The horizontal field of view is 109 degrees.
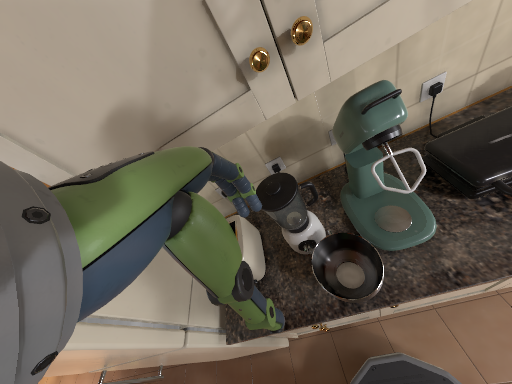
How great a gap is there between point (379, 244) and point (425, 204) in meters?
0.221

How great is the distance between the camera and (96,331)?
1.452ft

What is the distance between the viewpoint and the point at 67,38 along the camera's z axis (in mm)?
275

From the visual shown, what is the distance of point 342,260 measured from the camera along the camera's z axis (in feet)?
2.262

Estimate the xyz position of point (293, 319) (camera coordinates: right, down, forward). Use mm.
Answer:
(137, 467, 671)

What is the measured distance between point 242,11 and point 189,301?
86.4 centimetres

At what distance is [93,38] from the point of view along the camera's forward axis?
0.279m

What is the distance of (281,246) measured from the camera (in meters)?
0.859

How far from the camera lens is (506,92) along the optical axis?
0.776 metres

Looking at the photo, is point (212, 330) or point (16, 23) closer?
point (16, 23)

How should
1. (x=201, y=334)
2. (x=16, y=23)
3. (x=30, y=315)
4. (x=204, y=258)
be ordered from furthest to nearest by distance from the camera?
(x=201, y=334)
(x=16, y=23)
(x=204, y=258)
(x=30, y=315)

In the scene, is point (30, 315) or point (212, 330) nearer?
point (30, 315)

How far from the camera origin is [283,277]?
774 millimetres

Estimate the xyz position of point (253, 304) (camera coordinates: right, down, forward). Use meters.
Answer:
(-0.002, 0.068, 0.110)

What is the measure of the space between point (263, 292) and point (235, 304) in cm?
76.5

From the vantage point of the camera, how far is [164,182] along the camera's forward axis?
7.3 centimetres

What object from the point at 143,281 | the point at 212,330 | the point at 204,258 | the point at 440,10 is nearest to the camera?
the point at 204,258

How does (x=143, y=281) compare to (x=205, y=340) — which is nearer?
(x=143, y=281)

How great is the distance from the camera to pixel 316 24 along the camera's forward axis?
296mm

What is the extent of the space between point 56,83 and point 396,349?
1.833 m

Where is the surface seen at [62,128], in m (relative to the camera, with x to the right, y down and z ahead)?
(-0.384, -0.126, 0.363)

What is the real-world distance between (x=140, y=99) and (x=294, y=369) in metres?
1.761

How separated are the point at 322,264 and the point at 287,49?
65.9cm
